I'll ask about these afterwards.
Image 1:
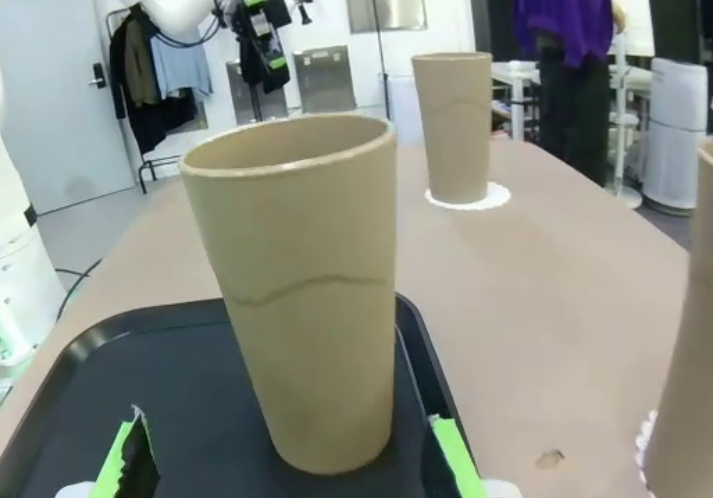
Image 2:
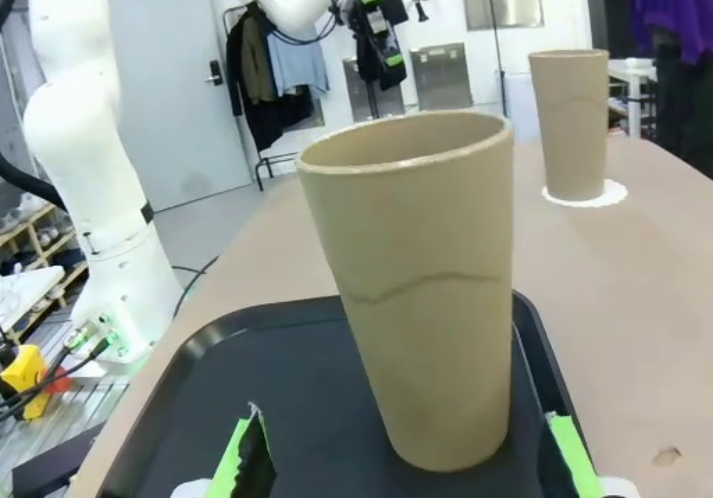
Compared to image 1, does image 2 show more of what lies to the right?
no
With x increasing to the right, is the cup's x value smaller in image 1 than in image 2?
yes
